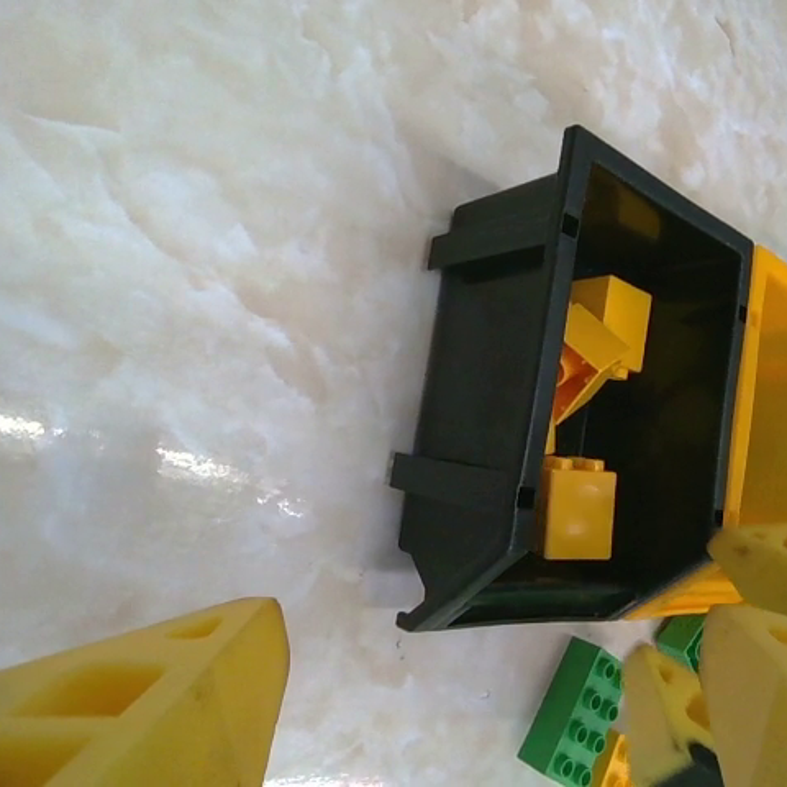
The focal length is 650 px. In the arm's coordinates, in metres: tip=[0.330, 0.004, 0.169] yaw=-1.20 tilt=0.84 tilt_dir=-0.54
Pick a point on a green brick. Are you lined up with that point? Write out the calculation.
Green brick: pixel (579, 714)
Going straight down, the gripper lands at: (182, 508)
Error right in the picture ≈ 0.176 m
Error up in the picture ≈ -0.113 m
Picture right, in the arm's axes = (cos(yaw), sin(yaw)) = (cos(-1.20), sin(-1.20)) = (0.362, -0.932)
Picture up, in the arm's axes = (-sin(yaw), cos(yaw)) = (0.932, 0.362)
Move = error right * picture right + error up * picture up = 0.176 * (0.362, -0.932) + (-0.113) * (0.932, 0.362) = (-0.042, -0.205) m
Goal = tip + move = (0.330, 0.004) + (-0.042, -0.205) = (0.288, -0.201) m
Distance to move = sqrt((-0.042)^2 + (-0.205)^2) = 0.209 m
Lined up (within 0.02 m)? 0.209 >= 0.02, so no
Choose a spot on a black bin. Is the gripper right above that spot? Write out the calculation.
Black bin: pixel (484, 377)
Going straight down, the gripper lands at: (182, 508)
Error right in the picture ≈ 0.088 m
Error up in the picture ≈ 0.045 m
Picture right, in the arm's axes = (cos(yaw), sin(yaw)) = (cos(-1.20), sin(-1.20)) = (0.362, -0.932)
Picture up, in the arm's axes = (-sin(yaw), cos(yaw)) = (0.932, 0.362)
Move = error right * picture right + error up * picture up = 0.088 * (0.362, -0.932) + 0.045 * (0.932, 0.362) = (0.074, -0.066) m
Goal = tip + move = (0.330, 0.004) + (0.074, -0.066) = (0.404, -0.062) m
Distance to move = sqrt(0.074^2 + (-0.066)^2) = 0.099 m
Lined up (within 0.02 m)? 0.099 >= 0.02, so no
